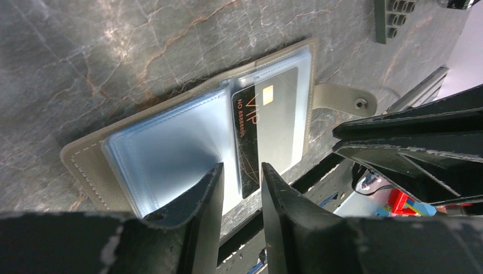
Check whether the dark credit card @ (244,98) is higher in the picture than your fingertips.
yes
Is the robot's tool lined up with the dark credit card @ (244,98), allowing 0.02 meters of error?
no
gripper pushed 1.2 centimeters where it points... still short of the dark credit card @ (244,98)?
yes
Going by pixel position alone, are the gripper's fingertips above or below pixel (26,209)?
above
